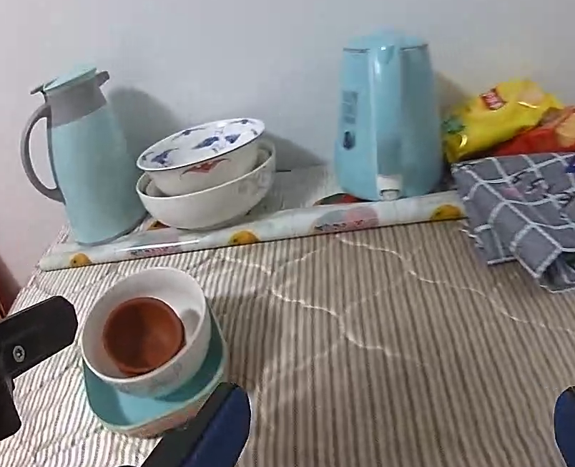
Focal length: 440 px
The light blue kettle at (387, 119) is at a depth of 0.44 meters.
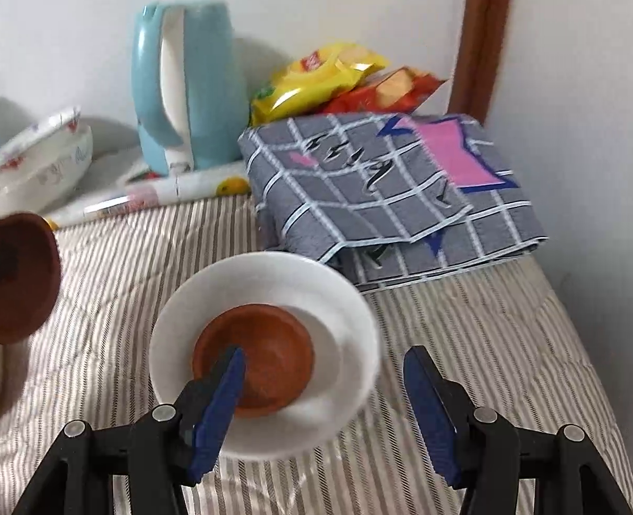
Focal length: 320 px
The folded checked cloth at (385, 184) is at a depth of 0.28 meters.
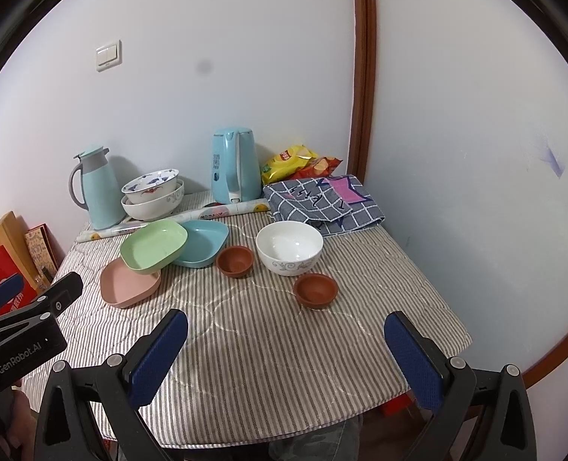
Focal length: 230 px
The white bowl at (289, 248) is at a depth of 0.46 meters.
